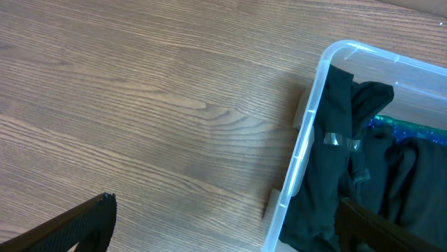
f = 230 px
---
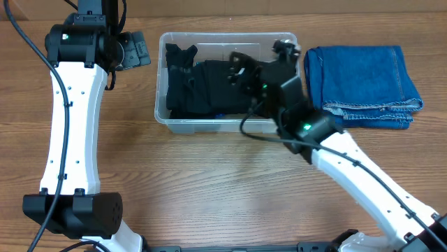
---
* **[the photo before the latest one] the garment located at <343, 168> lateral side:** right
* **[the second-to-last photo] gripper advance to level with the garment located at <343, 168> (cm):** 14
